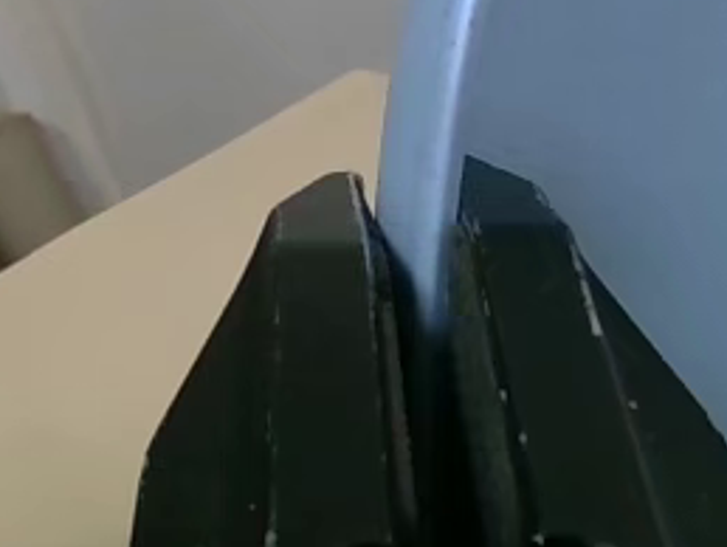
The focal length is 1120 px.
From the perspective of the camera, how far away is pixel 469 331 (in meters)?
0.074

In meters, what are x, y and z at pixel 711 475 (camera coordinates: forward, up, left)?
(0.068, -0.012, -0.020)

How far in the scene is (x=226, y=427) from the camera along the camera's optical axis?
0.222 ft

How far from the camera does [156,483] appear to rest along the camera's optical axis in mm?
66

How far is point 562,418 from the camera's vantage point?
68 millimetres

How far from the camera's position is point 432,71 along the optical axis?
77 millimetres

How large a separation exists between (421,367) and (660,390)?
0.016 meters

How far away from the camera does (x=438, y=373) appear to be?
78mm

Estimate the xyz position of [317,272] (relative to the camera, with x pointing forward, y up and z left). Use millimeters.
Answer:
(73, 0, 3)

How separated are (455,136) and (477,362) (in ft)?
0.052

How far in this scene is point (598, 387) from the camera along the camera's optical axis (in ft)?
0.229

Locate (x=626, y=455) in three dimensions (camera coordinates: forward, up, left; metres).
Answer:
(0.067, -0.010, -0.015)

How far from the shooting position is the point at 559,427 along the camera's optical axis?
0.068 meters

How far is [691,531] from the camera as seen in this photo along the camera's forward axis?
0.215 ft
